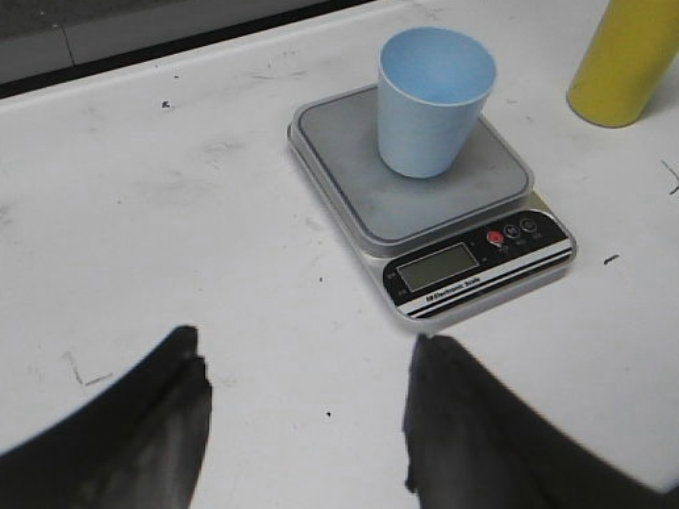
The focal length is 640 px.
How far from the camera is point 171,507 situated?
0.324 ft

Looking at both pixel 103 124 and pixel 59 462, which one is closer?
pixel 59 462

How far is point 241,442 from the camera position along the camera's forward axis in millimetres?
383

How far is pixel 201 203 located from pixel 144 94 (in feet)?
0.434

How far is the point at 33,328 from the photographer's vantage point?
0.414 m

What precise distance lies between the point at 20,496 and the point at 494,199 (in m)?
0.421

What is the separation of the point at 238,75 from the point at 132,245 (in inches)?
7.76

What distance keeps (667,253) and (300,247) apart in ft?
0.887

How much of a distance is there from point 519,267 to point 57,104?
1.282 feet

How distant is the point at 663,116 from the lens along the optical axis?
573 millimetres

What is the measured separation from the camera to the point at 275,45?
594mm

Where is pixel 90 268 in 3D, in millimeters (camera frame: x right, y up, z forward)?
(-172, -10, 443)

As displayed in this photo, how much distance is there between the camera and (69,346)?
1.343 feet

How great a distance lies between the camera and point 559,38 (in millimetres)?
630

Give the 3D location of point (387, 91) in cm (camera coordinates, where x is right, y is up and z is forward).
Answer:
(3.0, 10.2, 40.2)

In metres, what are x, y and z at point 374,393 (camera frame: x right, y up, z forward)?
(0.022, -0.086, 0.406)

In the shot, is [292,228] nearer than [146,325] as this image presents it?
No

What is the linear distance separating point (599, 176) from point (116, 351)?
0.390 meters

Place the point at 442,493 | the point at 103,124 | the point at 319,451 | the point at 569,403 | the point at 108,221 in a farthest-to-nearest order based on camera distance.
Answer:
the point at 103,124 → the point at 108,221 → the point at 569,403 → the point at 319,451 → the point at 442,493

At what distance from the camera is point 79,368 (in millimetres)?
402

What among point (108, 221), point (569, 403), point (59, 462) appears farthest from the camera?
point (108, 221)

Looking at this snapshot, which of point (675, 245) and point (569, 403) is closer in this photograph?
point (569, 403)

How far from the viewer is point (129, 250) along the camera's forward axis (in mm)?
454
